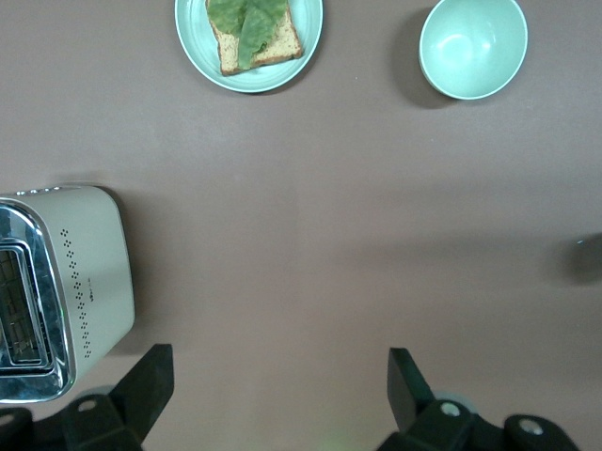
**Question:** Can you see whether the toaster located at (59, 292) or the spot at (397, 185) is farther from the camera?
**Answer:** spot at (397, 185)

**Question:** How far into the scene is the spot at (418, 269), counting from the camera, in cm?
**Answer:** 57.7

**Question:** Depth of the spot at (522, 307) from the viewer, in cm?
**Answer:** 58.7

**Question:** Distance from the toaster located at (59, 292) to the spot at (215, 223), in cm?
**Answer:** 22.6

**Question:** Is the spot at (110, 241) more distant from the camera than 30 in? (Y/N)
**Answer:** N

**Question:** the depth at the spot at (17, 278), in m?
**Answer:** 0.418

